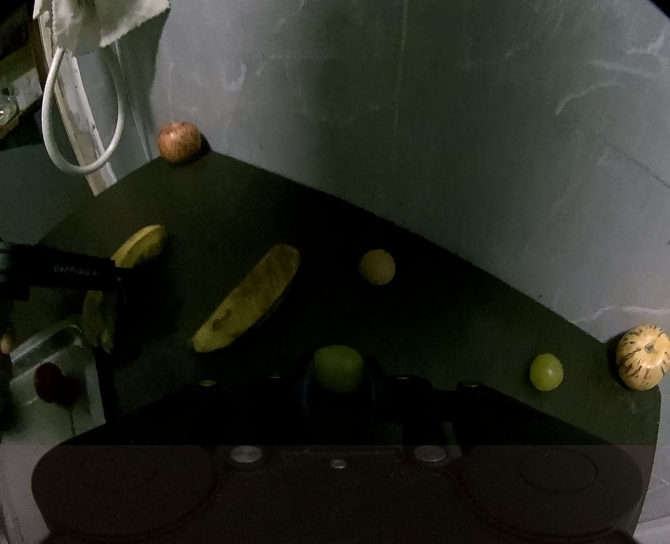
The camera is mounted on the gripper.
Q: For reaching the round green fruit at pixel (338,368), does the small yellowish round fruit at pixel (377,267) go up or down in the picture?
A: Down.
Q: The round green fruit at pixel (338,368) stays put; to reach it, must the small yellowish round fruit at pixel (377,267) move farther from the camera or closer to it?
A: Closer.
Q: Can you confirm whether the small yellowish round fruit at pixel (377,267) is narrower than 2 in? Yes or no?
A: Yes.
